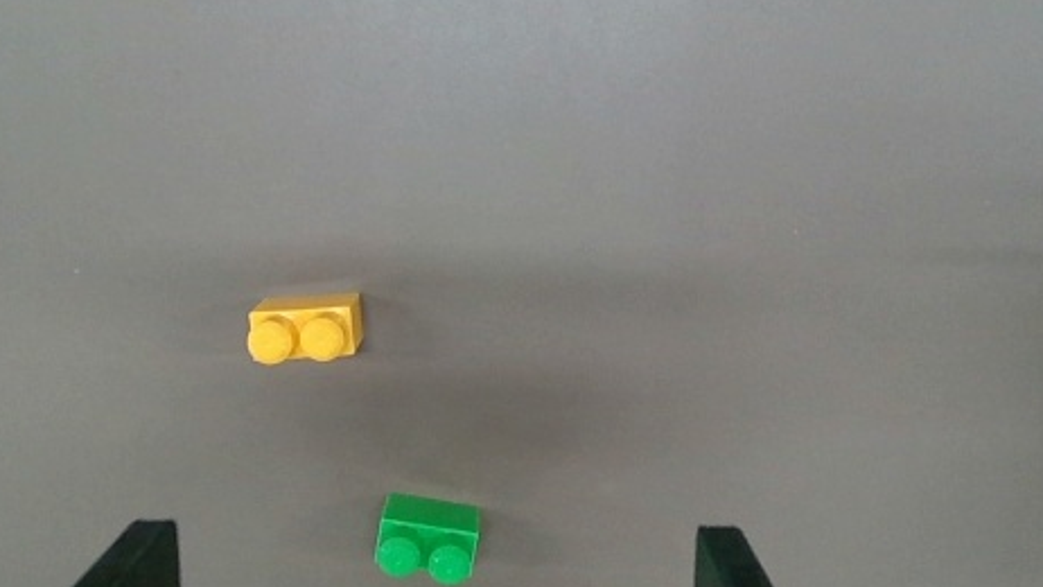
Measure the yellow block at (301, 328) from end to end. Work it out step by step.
Actual size ≈ 6.8 cm
Endpoints: (248, 333), (363, 324)
Apparent size = √((363 - 248)² + (333 - 324)²) = 115 px
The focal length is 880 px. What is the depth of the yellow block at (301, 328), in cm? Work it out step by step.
Depth = focal length · actual size / apparent size = 880 · 6.8 / 115 = 52.0 cm
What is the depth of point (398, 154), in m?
0.554
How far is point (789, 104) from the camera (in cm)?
55.3
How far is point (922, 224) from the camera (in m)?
0.566
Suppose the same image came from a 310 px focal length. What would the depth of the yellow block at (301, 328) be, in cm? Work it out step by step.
Depth = focal length · actual size / apparent size = 310 · 6.8 / 115 = 18.3 cm
